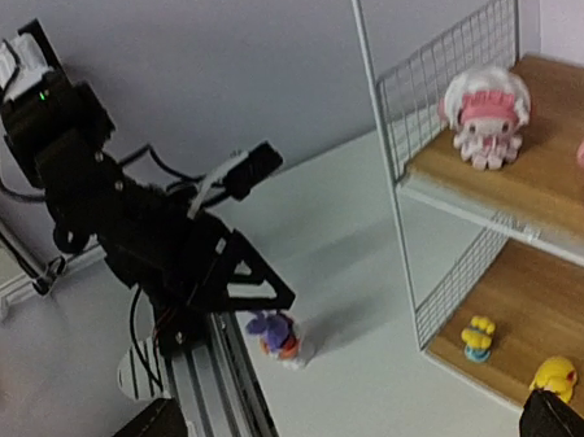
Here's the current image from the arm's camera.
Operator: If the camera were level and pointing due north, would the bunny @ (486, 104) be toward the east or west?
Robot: East
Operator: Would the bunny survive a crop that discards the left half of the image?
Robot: Yes
